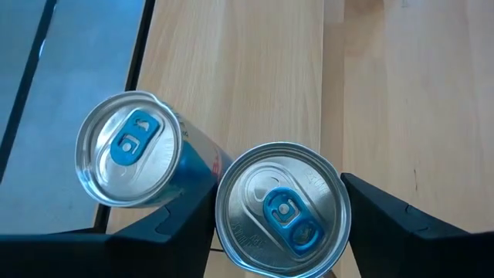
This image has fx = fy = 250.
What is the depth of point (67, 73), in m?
1.347
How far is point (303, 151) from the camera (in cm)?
9.4
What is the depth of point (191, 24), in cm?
28.3
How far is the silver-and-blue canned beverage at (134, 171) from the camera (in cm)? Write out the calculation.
Physical size: about 4.6 cm
Edge pixels: (108, 204), (180, 116)
Apparent size = sqrt((180 - 108)^2 + (204 - 116)^2) = 114 px
Distance = focal length * physical size / apparent size = 250 * 4.6 / 114 = 10.1 cm
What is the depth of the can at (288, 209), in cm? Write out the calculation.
Physical size: about 4.8 cm
Edge pixels: (215, 209), (350, 209)
Apparent size = 350 - 215 = 135 px
Distance = focal length * physical size / apparent size = 250 * 4.8 / 135 = 8.9 cm
